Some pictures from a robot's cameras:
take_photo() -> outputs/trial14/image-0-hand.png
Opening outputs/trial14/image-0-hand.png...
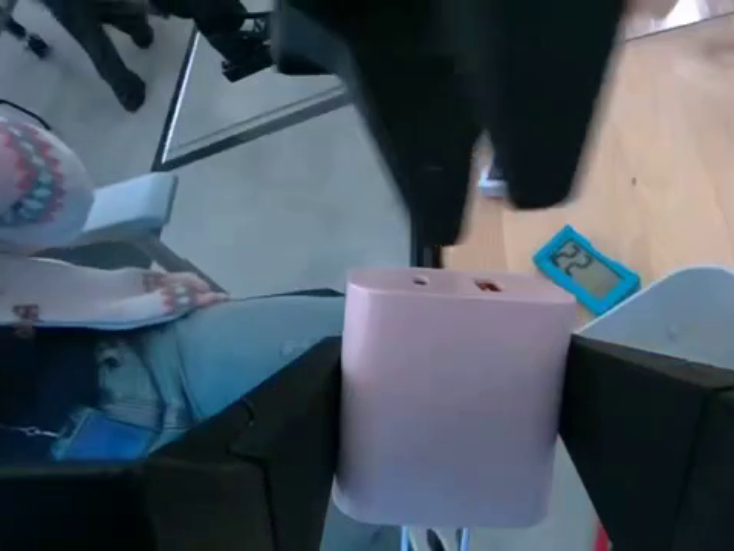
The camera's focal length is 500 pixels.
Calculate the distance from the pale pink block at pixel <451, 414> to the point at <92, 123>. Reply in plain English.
Roughly 135.0 inches in a straight line.
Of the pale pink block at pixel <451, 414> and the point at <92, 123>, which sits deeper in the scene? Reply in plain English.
The point at <92, 123>, by depth.
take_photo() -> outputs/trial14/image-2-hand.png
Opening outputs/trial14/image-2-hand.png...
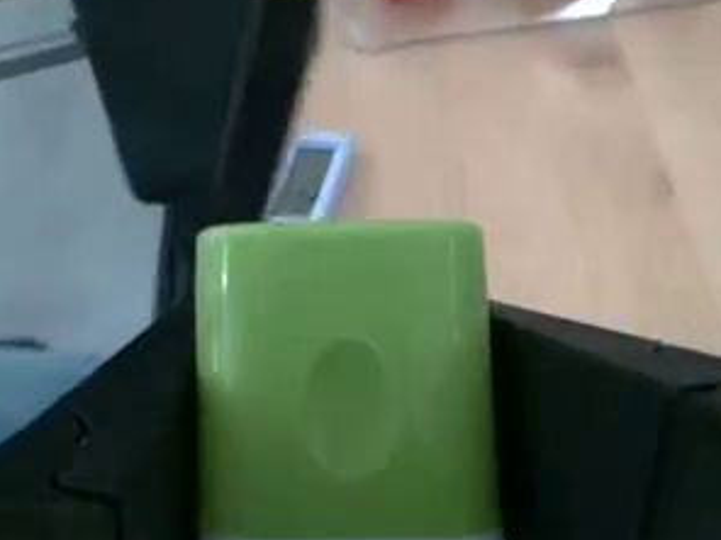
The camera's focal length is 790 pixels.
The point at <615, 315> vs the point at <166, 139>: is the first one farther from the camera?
yep
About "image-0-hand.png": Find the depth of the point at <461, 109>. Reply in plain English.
Approximately 5.0 inches.
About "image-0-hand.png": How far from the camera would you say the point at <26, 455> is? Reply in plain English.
22.5 inches.
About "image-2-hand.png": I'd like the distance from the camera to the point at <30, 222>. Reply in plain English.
61.5 inches from the camera.
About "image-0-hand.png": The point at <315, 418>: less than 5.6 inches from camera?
yep
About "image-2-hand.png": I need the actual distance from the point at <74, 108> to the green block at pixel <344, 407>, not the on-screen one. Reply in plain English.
I'd say 71.1 inches.
